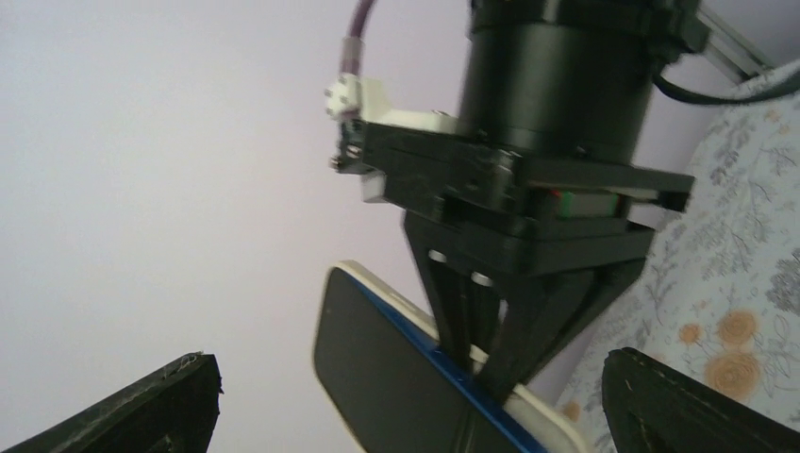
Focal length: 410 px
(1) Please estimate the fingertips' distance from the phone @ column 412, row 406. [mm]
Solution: 77 mm
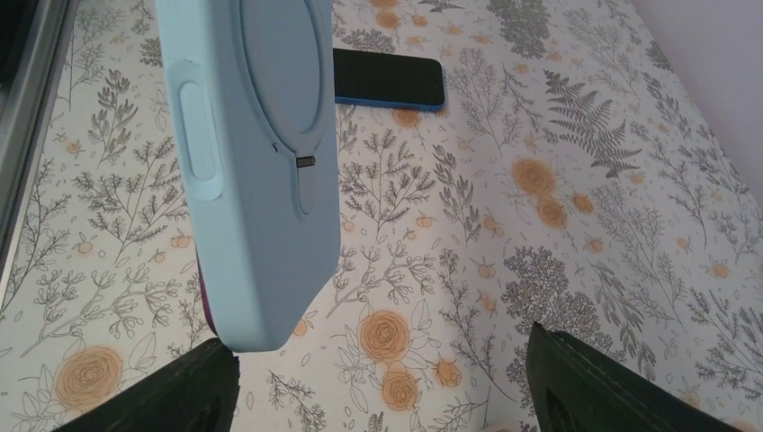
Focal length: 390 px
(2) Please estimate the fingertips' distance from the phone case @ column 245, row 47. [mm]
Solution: 79 mm
